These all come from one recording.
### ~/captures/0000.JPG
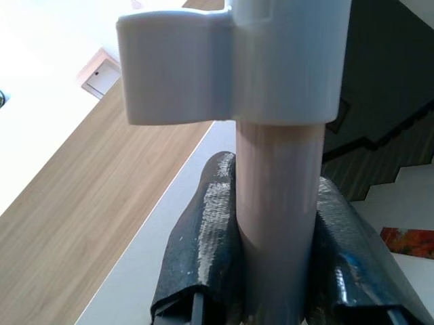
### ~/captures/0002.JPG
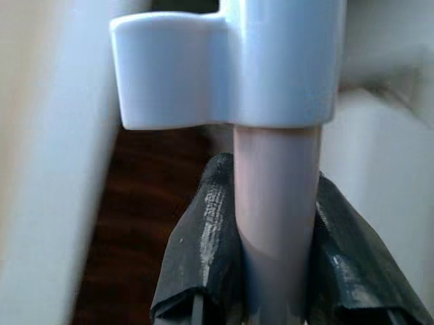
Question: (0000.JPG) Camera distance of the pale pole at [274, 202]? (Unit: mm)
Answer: 56 mm

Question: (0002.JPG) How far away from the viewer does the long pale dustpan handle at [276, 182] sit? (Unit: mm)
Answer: 55 mm

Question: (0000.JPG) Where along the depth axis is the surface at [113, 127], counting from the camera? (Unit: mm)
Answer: 1105 mm

